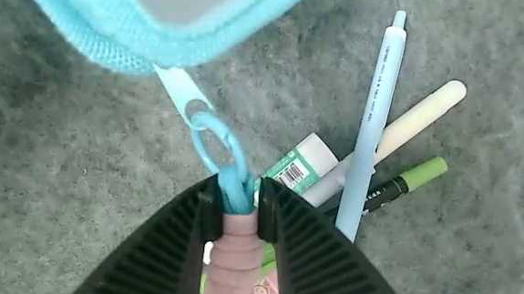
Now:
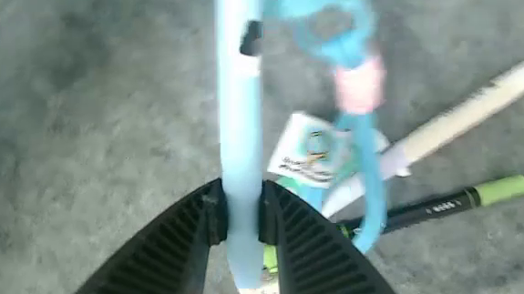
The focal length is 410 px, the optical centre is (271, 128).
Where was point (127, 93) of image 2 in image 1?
[84, 108]
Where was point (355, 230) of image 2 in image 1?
hidden
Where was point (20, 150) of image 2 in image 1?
out of view
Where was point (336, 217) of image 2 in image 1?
hidden
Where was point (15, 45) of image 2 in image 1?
out of view
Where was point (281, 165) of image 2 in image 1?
hidden
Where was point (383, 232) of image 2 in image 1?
hidden
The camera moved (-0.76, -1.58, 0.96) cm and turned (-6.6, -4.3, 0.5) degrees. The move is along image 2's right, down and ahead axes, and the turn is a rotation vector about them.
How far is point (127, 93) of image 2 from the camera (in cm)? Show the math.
Same point in image 1: (84, 108)
Lens distortion: small
With the camera's turn undone = (84, 108) rotated by (6.6, 4.3, -0.5) degrees = (118, 63)
Shift in y = 63 - 93 = -30 px
Pixels from centre = 63 - 128 = -65 px
Depth = (focal length · move down - pixels from centre · move ahead) / shift = (410 · (-1.58) - (-65) · 0.96) / (-30) = (-647.8 - (-62.4)) / (-30) = -585.4 / (-30) = 19.5 cm
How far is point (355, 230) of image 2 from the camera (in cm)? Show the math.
Same point in image 1: hidden, so can't triangulate
Depth by eye ≈ 21.4 cm
